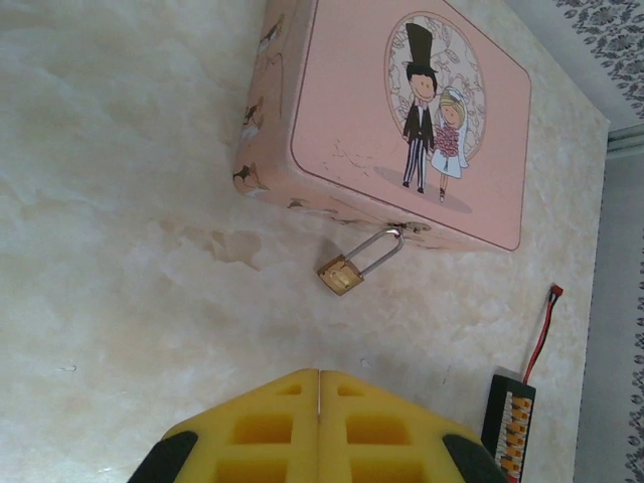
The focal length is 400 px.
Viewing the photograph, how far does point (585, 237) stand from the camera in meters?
0.61

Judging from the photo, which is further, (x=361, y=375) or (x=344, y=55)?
(x=361, y=375)

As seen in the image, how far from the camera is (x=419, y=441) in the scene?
0.06 meters

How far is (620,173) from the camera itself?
71.3 cm

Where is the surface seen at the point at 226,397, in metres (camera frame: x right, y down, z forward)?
(-0.064, 0.110, 0.284)

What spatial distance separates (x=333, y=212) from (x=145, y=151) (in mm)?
139

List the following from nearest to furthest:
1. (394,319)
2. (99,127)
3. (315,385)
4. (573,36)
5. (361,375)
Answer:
(315,385)
(99,127)
(361,375)
(394,319)
(573,36)

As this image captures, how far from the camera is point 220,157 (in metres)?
0.29

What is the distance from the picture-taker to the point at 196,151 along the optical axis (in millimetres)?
278

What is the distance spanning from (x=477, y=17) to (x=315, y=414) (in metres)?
0.55

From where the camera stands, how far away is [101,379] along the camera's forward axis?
0.786 ft

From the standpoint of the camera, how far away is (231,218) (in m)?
0.29

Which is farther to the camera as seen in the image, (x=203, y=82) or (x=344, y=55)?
(x=203, y=82)

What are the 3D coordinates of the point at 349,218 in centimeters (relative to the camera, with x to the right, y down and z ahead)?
(2.7, -2.1, 31.7)

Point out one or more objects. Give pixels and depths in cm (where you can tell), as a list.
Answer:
- padlock (341, 274): 32.2 cm
- black board (508, 423): 44.6 cm
- pink tin box (403, 111): 27.4 cm
- red wire (543, 328)

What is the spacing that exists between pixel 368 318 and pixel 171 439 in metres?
0.31

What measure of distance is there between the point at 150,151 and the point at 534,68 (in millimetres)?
539

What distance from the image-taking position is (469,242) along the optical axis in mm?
320
